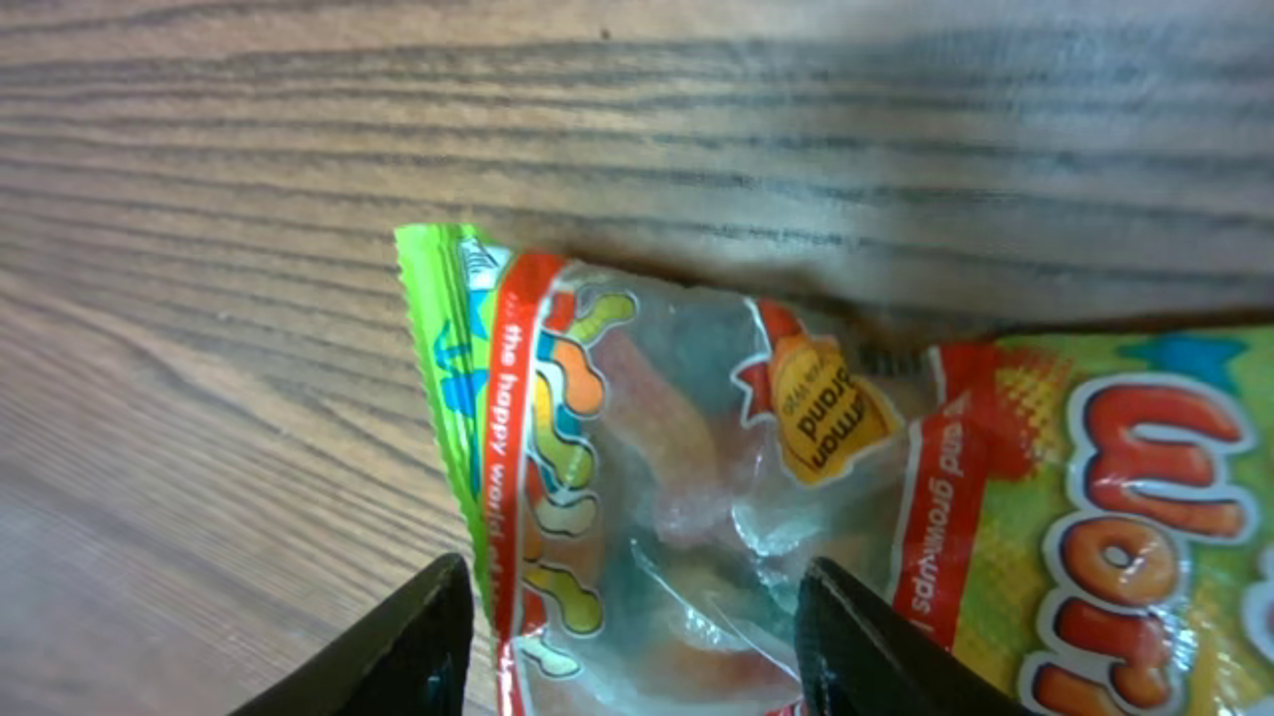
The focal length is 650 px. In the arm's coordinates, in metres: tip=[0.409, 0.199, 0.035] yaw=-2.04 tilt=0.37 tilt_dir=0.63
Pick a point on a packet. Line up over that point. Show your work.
Packet: pixel (691, 444)
Going straight down, the gripper lands at: (645, 565)
Error right in the picture ≈ 0.006 m
Error up in the picture ≈ 0.020 m
Picture right, in the arm's axes = (cos(yaw), sin(yaw)) = (cos(-2.04), sin(-2.04)) = (-0.452, -0.892)
Picture up, in the arm's axes = (-sin(yaw), cos(yaw)) = (0.892, -0.452)
Move = error right * picture right + error up * picture up = 0.006 * (-0.452, -0.892) + 0.020 * (0.892, -0.452) = (0.015, -0.014) m
Goal = tip + move = (0.409, 0.199) + (0.015, -0.014) = (0.424, 0.185) m
Distance to move = sqrt(0.015^2 + (-0.014)^2) = 0.021 m
Lined up to begin with (within 0.02 m)? 0.021 >= 0.02, so no
